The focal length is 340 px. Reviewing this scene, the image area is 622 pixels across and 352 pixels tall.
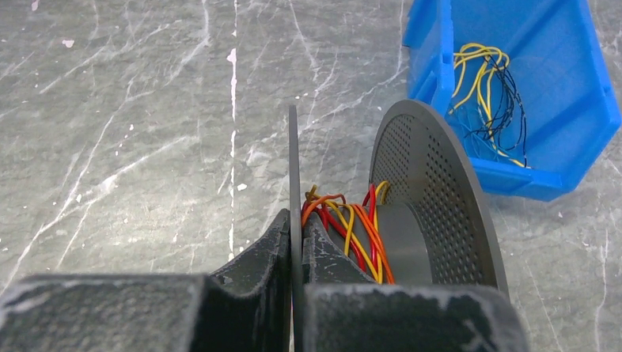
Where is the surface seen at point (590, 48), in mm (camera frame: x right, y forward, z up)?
(253, 302, 115)

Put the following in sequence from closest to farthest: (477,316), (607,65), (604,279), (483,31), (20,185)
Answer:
(477,316) → (20,185) → (604,279) → (483,31) → (607,65)

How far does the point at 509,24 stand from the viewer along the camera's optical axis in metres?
0.412

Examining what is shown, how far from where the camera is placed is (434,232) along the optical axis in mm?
154

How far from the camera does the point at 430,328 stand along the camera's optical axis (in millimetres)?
31

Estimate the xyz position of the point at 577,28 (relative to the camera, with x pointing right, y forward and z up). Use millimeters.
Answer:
(257, 324, 143)

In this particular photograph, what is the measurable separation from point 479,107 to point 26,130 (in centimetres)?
47.9

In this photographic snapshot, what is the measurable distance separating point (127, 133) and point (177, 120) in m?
0.049

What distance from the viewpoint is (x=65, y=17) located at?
393mm

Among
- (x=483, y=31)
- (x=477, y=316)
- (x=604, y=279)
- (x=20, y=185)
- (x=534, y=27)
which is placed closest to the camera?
(x=477, y=316)

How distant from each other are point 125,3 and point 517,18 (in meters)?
0.472

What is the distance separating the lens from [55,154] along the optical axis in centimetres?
32.4

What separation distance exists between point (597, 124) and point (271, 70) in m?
0.318

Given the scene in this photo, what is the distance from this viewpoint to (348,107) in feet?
1.262

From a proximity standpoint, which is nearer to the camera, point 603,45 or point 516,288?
point 516,288

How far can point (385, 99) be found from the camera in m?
0.395

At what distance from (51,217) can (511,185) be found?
1.372 feet

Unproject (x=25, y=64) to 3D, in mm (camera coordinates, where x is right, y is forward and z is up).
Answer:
(-300, 361, 118)

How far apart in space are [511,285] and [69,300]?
36.8 cm

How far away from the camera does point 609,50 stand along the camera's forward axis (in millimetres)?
478

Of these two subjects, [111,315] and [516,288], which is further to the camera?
[516,288]

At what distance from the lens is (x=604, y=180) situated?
0.381 metres

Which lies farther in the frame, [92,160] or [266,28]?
[266,28]
